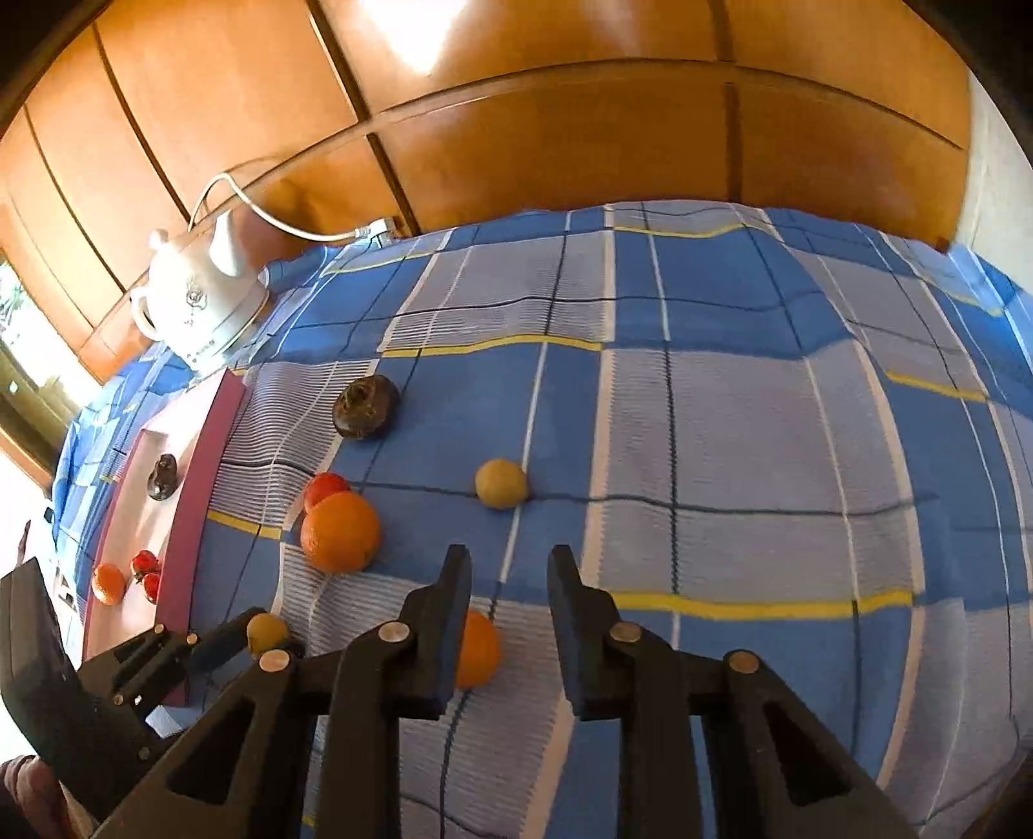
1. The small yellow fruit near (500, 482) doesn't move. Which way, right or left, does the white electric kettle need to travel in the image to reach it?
right
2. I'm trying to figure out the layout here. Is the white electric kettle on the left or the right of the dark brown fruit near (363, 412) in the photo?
left
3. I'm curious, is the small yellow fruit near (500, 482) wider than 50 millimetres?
no
